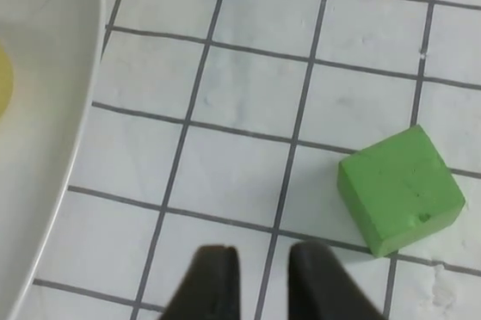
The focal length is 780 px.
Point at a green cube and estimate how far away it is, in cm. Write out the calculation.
Position in the image: (396, 182)
Edges: (351, 214), (446, 167)
Span in the image = sqrt((446 - 351)^2 + (214 - 167)^2) = 106 px
Physical span ≈ 4.0 cm
Distance from the camera = focal length * physical span / span in the image = 780 * 4.0 / 106 = 29.4 cm
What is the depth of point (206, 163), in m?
0.335
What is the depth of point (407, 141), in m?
0.292
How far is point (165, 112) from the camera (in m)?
0.347
